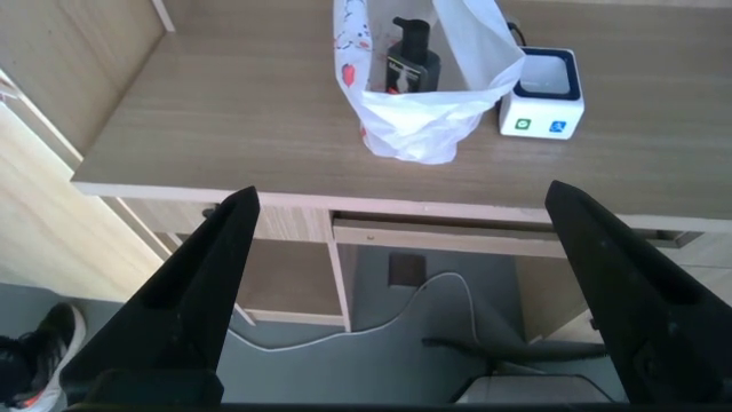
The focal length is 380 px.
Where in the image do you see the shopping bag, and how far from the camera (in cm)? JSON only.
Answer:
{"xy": [423, 79], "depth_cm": 43.4}

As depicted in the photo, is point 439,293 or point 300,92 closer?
point 300,92

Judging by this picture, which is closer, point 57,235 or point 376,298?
point 57,235

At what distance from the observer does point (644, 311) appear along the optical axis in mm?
83

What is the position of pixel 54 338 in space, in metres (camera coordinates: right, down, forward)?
(-0.879, 0.358, 1.039)

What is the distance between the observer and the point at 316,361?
98.6 cm

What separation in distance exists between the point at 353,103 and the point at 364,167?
0.090 m

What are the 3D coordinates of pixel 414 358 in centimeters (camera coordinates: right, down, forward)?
(13.5, 39.2, 98.5)

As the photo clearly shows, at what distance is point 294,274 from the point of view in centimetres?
101.9

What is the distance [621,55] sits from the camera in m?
0.627

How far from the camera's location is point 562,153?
0.492 meters

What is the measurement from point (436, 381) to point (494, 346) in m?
0.190

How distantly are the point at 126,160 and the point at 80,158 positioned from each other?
9.5 cm

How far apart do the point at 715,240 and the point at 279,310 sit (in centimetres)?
87.2

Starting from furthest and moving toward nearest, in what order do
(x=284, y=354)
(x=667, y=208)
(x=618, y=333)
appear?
(x=284, y=354) > (x=667, y=208) > (x=618, y=333)

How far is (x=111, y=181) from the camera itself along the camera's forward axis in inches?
18.15

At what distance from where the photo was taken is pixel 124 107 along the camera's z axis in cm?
53.3

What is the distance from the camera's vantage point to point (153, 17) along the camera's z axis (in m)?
0.599
